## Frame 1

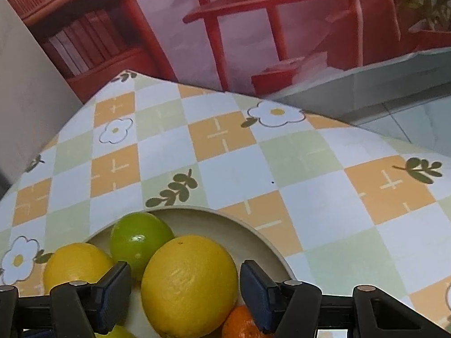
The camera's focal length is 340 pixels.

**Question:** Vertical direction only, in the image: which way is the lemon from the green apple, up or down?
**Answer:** down

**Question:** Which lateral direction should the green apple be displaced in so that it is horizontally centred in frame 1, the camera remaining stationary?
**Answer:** right

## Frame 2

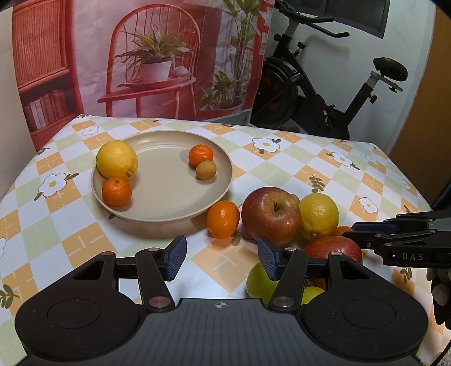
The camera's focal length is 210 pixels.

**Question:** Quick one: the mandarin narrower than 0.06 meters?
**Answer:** yes

